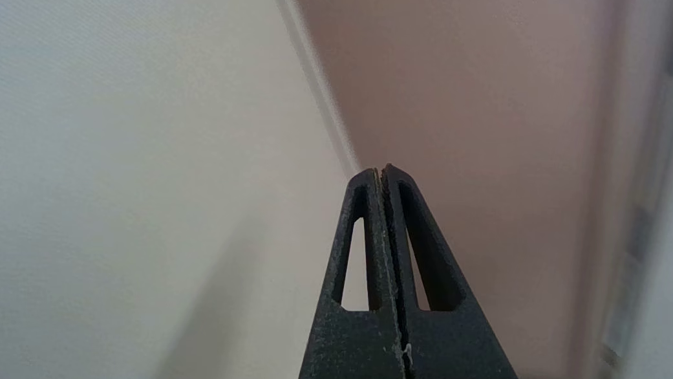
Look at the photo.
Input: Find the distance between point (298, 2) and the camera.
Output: 0.399 meters
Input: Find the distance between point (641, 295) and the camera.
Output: 0.513 meters
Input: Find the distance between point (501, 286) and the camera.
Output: 0.591 meters
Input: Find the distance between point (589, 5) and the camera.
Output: 0.343 meters
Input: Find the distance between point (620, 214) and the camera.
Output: 0.453 meters
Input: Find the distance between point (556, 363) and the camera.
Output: 0.673 meters
